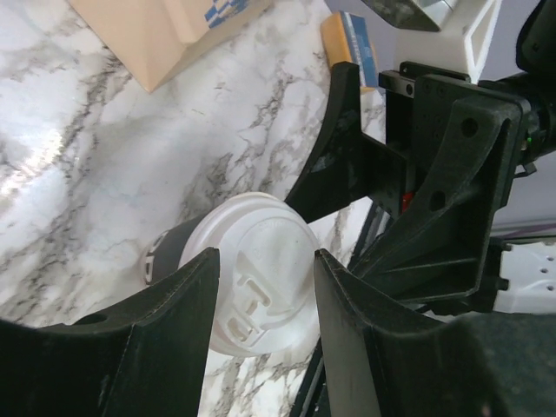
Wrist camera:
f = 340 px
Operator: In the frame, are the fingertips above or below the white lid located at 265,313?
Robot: In the frame, the fingertips are above the white lid located at 265,313.
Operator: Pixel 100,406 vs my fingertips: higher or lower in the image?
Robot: In the image, pixel 100,406 appears lower than the fingertips.
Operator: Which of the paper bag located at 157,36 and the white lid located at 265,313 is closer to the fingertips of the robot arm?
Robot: The closer one is the white lid.
